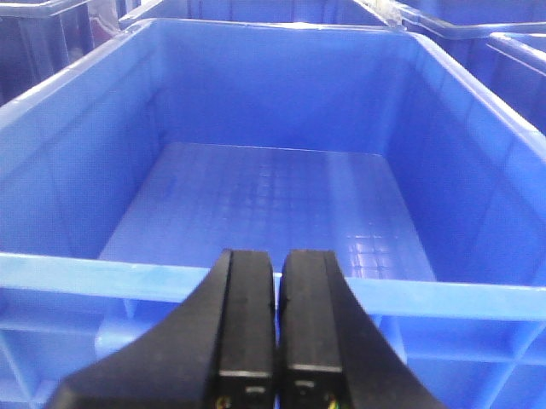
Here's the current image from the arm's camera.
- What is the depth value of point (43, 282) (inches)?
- 5.5 in
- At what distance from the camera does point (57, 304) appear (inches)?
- 5.9 in
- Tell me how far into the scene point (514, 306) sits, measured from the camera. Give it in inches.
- 5.4 in
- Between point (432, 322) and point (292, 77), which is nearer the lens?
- Point (432, 322)
